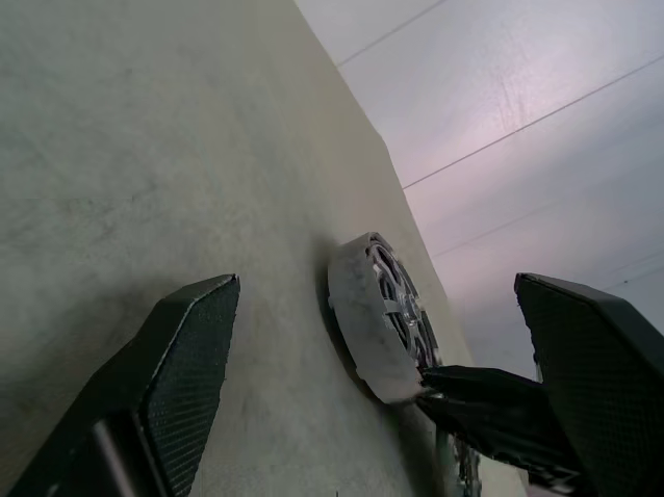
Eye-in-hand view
the spot at pixel (291, 257) → the spot at pixel (181, 32) length (mm): 114
the spot at pixel (122, 37) or the spot at pixel (22, 333) in front: spot at pixel (22, 333)
the spot at pixel (533, 54) to the spot at pixel (181, 32) depth separation (mm): 612
depth excess of the spot at pixel (281, 238) over the spot at pixel (166, 404) (mm): 131
est. distance the spot at pixel (122, 37) to the spot at pixel (22, 333) (mm): 110
depth at the spot at pixel (291, 257) (mm): 195
